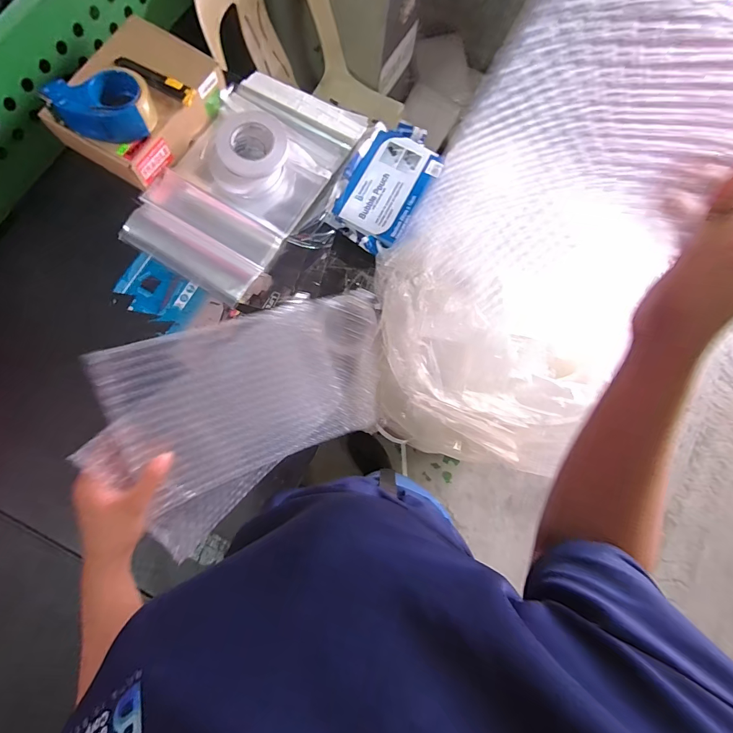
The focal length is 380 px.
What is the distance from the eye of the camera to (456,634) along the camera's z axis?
0.169 metres

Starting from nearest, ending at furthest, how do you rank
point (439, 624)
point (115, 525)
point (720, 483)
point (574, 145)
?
point (439, 624) → point (574, 145) → point (115, 525) → point (720, 483)

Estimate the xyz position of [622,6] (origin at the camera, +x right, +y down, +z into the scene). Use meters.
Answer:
(0.123, -0.174, 0.197)

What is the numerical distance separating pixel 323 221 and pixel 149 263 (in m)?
0.333

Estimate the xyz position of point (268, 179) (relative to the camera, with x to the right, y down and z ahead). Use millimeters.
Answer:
(-184, -342, 693)

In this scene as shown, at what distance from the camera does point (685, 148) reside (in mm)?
244

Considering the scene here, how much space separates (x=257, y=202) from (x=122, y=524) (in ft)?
2.044

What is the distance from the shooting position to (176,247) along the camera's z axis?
69.0cm

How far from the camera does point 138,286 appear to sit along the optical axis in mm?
669

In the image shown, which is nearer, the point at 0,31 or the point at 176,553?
the point at 176,553

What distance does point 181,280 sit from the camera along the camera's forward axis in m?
0.683

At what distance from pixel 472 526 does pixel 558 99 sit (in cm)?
136.7

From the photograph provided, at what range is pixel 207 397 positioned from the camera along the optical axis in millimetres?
397

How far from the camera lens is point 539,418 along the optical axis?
694 millimetres

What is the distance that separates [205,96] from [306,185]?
24.2cm

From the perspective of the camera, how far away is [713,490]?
1.471 meters

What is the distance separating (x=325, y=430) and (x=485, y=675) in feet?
1.189

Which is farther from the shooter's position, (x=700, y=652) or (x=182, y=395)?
(x=182, y=395)

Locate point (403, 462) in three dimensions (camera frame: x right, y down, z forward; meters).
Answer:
(0.128, 0.349, 1.392)

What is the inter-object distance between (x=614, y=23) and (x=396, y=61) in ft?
4.153

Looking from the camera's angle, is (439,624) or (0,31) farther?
(0,31)

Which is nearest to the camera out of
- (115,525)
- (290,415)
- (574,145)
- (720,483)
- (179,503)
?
(574,145)

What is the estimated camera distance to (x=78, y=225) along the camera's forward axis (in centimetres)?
68.8
